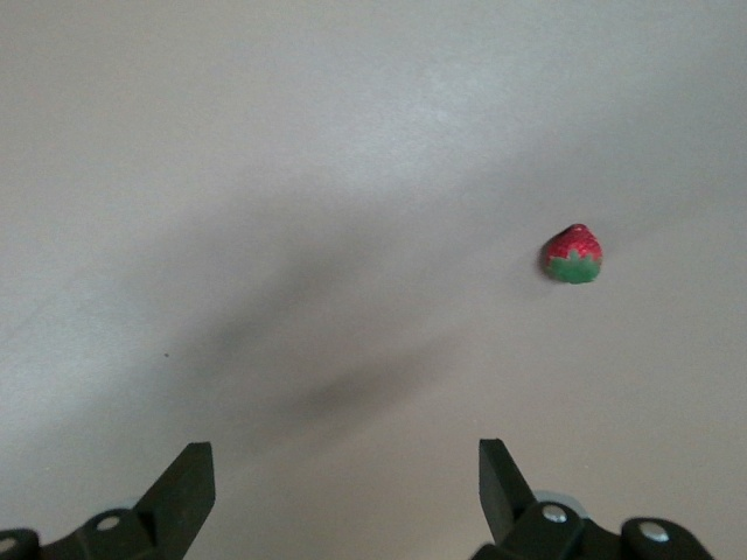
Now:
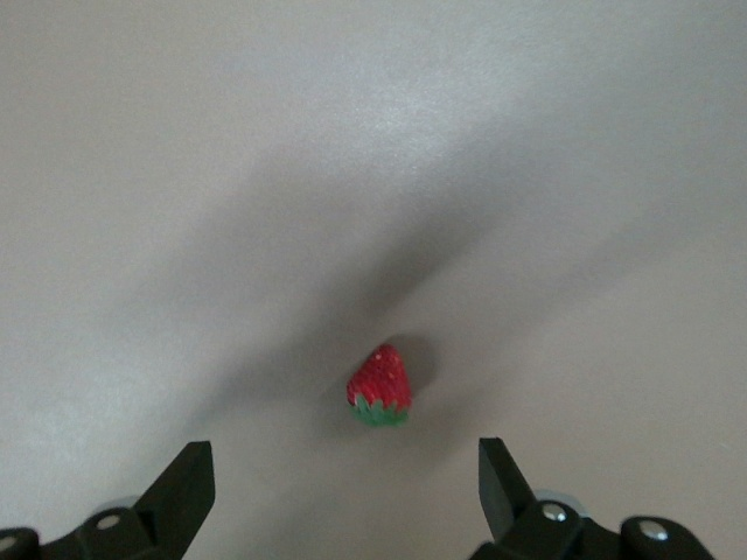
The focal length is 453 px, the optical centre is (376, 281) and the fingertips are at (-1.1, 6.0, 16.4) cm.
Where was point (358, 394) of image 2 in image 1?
[572, 250]
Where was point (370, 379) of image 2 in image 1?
[581, 240]
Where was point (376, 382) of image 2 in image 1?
[586, 242]
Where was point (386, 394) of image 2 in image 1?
[595, 250]
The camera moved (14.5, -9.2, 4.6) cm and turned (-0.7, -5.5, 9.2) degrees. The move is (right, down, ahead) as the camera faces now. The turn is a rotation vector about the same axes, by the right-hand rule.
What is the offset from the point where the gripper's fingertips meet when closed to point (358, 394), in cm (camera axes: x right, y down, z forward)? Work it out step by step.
Same point in image 1: (572, 250)
Lens distortion: small
Without the rotation = (572, 250) rotated by (0.7, 5.5, -9.2) degrees = (618, 207)
Shift in x = 618 - 358 = 260 px
Pixels from centre = 618 - 376 = 242 px
Depth = (focal length * move right - pixels from centre * move ahead) / shift = (453 * 14.5 - 242 * 4.6) / 260 = (6568.5 - 1113.2) / 260 = 5455.3 / 260 = 21.0 cm
Right of the camera = (x - centre x) * depth / focal length = (358 - 376) * 21.0 / 453 = -0.8 cm
Down from the camera = (y - centre y) * depth / focal length = (394 - 281) * 21.0 / 453 = 5.2 cm
From the fingertips = (right, down, depth) - fingertips = (-0.8, 5.2, 21.0) - (-1.1, 6.0, 16.4) = (0.3, -0.8, 4.6) cm
Between the fingers? no
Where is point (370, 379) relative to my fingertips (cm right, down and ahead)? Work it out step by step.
Same point in image 1: (581, 240)
Lens distortion: small
Without the rotation = (581, 240) rotated by (0.7, 5.5, -9.2) degrees = (626, 195)
Shift in x = 626 - 370 = 256 px
Pixels from centre = 626 - 376 = 250 px
Depth = (focal length * move right - pixels from centre * move ahead) / shift = (453 * 14.5 - 250 * 4.6) / 256 = (6568.5 - 1150) / 256 = 5418.5 / 256 = 21.2 cm
Right of the camera = (x - centre x) * depth / focal length = (370 - 376) * 21.2 / 453 = -0.3 cm
Down from the camera = (y - centre y) * depth / focal length = (379 - 281) * 21.2 / 453 = 4.6 cm
From the fingertips = (right, down, depth) - fingertips = (-0.3, 4.6, 21.2) - (-1.1, 6.0, 16.4) = (0.8, -1.4, 4.8) cm
Between the fingers? no
